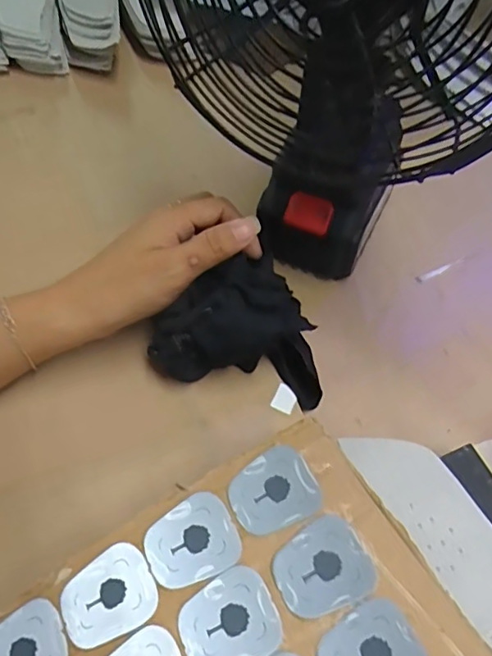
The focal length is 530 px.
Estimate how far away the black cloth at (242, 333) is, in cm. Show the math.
Edge pixels: (152, 326), (316, 326)
Real size ≈ 9.9 cm
Size in pixels = 316 − 152 = 164 px
Distance from the camera = focal length × real size / size in pixels = 530 × 9.9 / 164 = 32.0 cm
